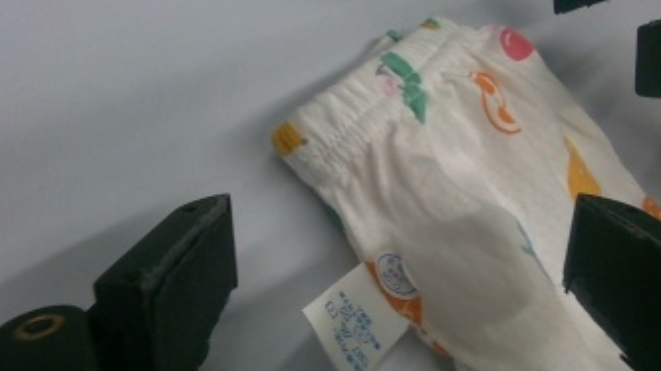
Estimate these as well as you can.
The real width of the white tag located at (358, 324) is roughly 2.1cm.
